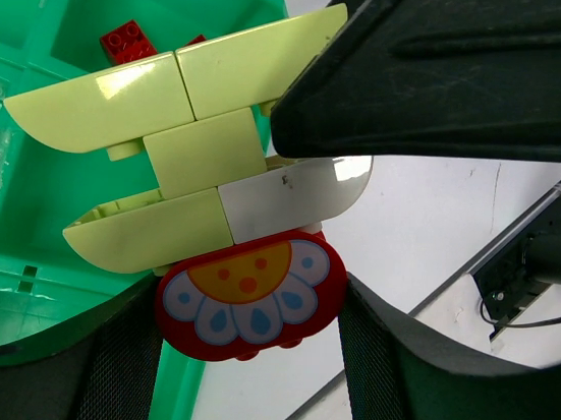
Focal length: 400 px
### How long is it, the pale yellow-green lego at pixel [197, 156]? Answer in a sentence.
The longest side of the pale yellow-green lego at pixel [197, 156] is approximately 1.2 inches.

### What's the range from the camera to the pale yellow-green lego at pixel [197, 156]? Answer in a sentence.
Seen from the camera, the pale yellow-green lego at pixel [197, 156] lies at a depth of 4.4 inches.

### Quick check: width of the pale yellow-green lego at pixel [197, 156]? Answer in a sentence.
The pale yellow-green lego at pixel [197, 156] has a width of 0.7 inches.

### Tell me the distance between the pale yellow-green lego at pixel [197, 156] and the red lego at pixel [126, 36]. Answer in a sentence.
The distance separating the pale yellow-green lego at pixel [197, 156] and the red lego at pixel [126, 36] is roughly 9.8 inches.

### Can you tell how far the red lego at pixel [126, 36] is from the camera? Answer in a sentence.
Looking through the camera, the red lego at pixel [126, 36] is about 12.0 inches away.

